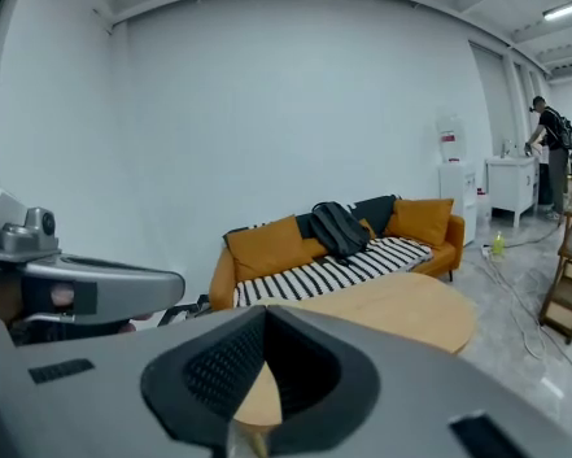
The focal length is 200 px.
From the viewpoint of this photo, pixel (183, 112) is 1.2 metres away.
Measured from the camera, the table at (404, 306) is 0.7 metres away.
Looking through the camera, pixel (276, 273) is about 1.3 metres away.
